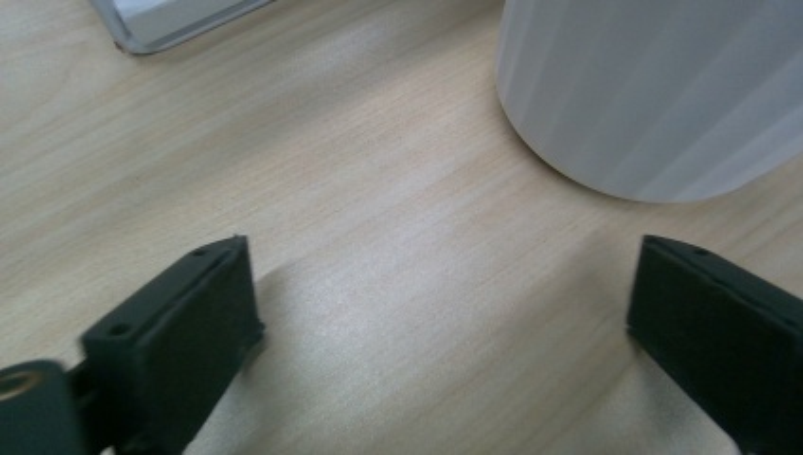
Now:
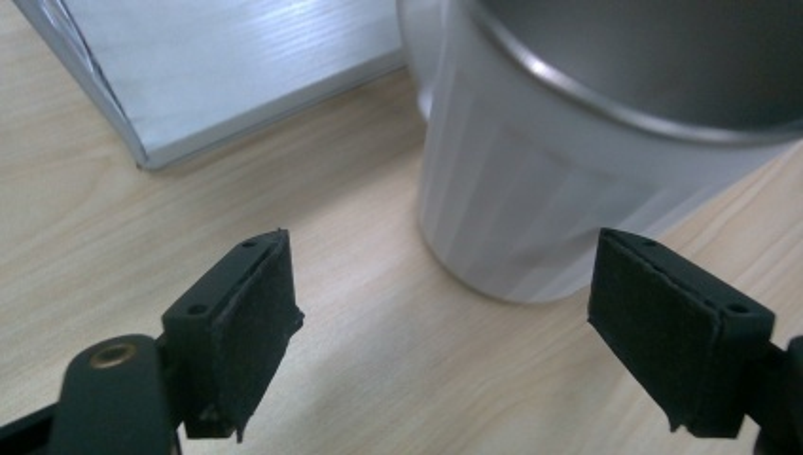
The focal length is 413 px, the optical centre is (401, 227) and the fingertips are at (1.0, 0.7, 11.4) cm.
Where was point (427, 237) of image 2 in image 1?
[513, 124]
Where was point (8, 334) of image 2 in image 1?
out of view
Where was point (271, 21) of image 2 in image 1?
out of view
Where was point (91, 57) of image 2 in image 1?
out of view
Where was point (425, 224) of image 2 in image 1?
[508, 110]
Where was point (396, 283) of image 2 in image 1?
[472, 183]
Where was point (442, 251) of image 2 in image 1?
[536, 142]
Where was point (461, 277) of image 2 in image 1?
[566, 174]
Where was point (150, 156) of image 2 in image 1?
[131, 28]
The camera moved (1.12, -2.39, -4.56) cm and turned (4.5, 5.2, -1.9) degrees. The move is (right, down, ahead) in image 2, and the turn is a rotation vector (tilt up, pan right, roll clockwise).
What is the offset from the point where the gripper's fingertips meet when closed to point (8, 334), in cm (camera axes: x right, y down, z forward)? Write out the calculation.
Match in image 1: out of view, so can't triangulate
Depth: about 13.8 cm
Right of the camera: about -13.3 cm
Down from the camera: about 3.6 cm
From the fingertips = (right, down, depth) - fingertips = (-13.3, 3.6, 13.8) - (1.0, 0.7, 11.4) = (-14.3, 2.9, 2.4) cm
Between the fingers? no
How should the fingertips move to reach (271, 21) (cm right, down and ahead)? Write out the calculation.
Match in image 1: out of view, so can't triangulate
Depth: about 20.3 cm
Right of the camera = (x - centre x) * depth / focal length = (271 - 401) * 20.3 / 413 = -6.4 cm
Down from the camera = (y - centre y) * depth / focal length = (21 - 227) * 20.3 / 413 = -10.1 cm
From the fingertips = (right, down, depth) - fingertips = (-6.4, -10.1, 20.3) - (1.0, 0.7, 11.4) = (-7.4, -10.8, 8.9) cm
Between the fingers? no
